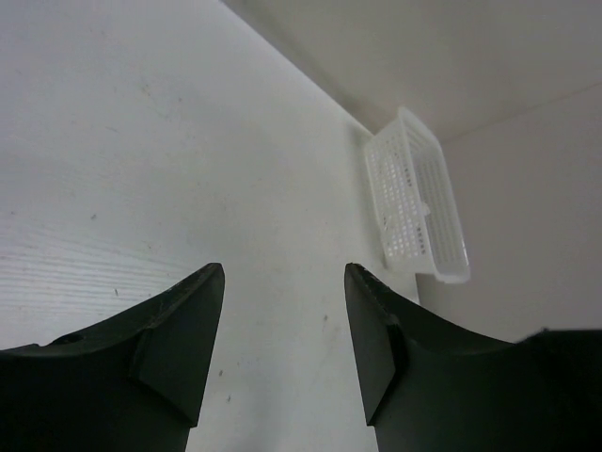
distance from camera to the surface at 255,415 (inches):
15.1
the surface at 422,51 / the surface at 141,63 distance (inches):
19.7
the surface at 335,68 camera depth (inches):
27.1
